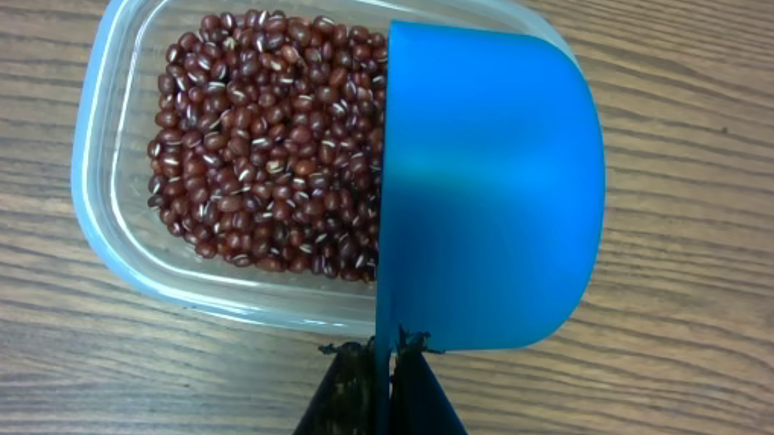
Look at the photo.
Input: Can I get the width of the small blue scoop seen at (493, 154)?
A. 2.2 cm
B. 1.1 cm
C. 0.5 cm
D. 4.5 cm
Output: D
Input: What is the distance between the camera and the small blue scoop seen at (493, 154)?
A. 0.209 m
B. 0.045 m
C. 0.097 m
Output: C
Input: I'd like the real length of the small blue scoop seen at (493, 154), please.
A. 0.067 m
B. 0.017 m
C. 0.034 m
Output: A
